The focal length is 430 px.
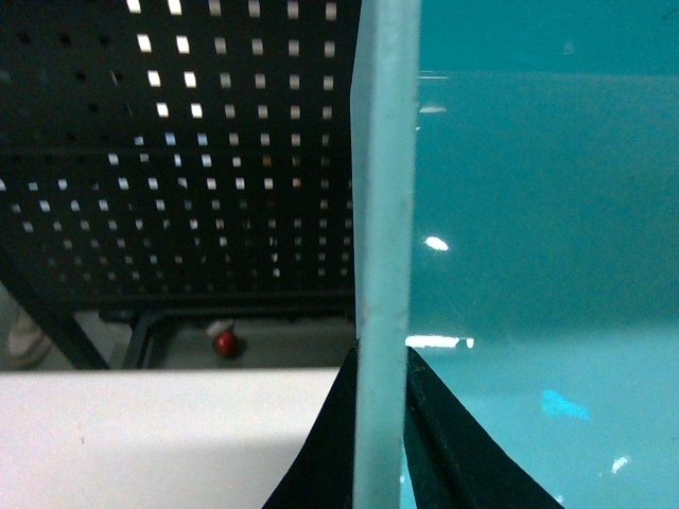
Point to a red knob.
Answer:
(224, 344)

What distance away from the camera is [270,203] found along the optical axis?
58.3cm

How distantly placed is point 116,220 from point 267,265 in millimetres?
224

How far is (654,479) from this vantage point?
15.5 cm

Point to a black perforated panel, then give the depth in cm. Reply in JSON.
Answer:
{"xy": [191, 158], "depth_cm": 51.1}

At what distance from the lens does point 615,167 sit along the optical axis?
16.8 cm

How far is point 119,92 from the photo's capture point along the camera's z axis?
44.2cm

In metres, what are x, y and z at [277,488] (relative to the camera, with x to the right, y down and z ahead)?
(-0.011, 0.033, 0.063)

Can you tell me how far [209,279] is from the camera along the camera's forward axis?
699mm

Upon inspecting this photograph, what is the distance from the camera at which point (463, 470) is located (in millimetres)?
67

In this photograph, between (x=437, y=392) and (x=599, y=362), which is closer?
(x=437, y=392)

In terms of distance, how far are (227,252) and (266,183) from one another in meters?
0.15

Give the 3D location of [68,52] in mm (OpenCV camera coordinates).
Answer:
(-271, -205, 411)

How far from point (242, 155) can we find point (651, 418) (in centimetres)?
46.9

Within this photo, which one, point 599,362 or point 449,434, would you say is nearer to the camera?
point 449,434

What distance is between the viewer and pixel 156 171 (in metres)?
0.53

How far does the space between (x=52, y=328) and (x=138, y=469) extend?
1.806 ft

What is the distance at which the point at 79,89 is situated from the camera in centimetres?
43.8

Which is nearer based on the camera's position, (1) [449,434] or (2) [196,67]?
(1) [449,434]
